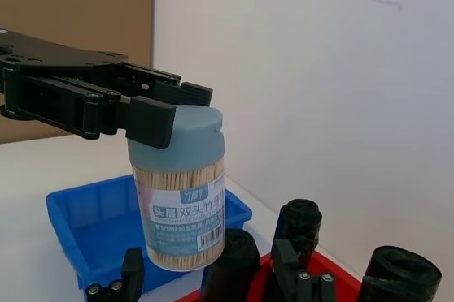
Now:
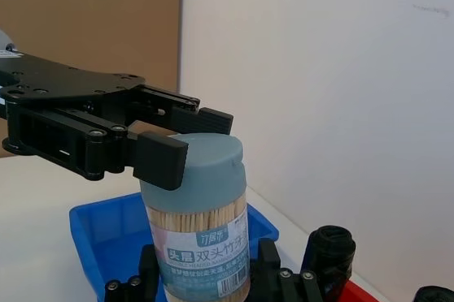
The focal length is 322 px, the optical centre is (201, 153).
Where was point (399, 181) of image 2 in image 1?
[360, 161]
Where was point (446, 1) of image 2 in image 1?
out of view
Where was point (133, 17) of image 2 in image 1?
[105, 4]
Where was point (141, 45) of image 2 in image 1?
[114, 33]
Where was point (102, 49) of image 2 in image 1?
[75, 37]
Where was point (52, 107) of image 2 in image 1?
[50, 76]
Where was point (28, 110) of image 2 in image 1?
[28, 77]
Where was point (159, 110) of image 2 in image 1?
[142, 85]
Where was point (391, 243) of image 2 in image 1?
[354, 218]
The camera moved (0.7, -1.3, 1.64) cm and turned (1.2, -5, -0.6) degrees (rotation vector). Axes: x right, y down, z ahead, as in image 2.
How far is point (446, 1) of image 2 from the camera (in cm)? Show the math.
In image 1: out of view, so can't triangulate
Estimated depth: about 31.7 cm
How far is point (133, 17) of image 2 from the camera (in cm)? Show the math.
In image 1: (105, 4)
Lens distortion: small
With the camera's turn undone = (105, 4) rotated by (-1.2, 5, 0.6) degrees = (137, 14)
Shift in x = 137 - 133 = 4 px, too small to triangulate
Estimated depth: about 73.2 cm
